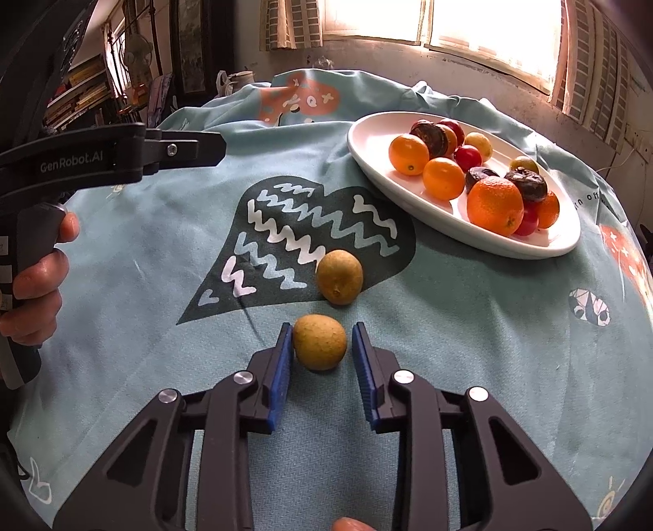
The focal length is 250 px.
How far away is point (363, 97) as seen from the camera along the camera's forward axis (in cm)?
32.0

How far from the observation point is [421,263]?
0.505ft

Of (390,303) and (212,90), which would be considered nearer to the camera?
(390,303)

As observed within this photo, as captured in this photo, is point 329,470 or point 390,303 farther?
point 390,303

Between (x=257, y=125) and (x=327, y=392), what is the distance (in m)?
0.304

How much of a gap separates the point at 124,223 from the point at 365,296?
0.242 m

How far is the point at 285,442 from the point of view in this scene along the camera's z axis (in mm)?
92

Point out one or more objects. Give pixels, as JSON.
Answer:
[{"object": "white oval plate", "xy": [376, 163]}]

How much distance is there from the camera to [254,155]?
25.5 centimetres

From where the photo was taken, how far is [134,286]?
0.483 feet

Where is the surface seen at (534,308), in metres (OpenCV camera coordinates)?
(0.140, 0.028, 0.121)

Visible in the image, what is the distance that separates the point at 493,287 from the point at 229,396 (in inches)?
6.17

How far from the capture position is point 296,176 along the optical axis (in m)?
0.222

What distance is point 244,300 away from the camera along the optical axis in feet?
0.467

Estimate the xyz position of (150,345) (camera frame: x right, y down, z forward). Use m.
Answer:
(-0.105, 0.048, 0.120)

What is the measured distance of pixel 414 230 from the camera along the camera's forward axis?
170 mm

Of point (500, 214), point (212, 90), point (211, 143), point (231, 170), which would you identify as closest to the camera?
point (211, 143)

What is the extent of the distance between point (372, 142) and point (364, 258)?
0.501ft
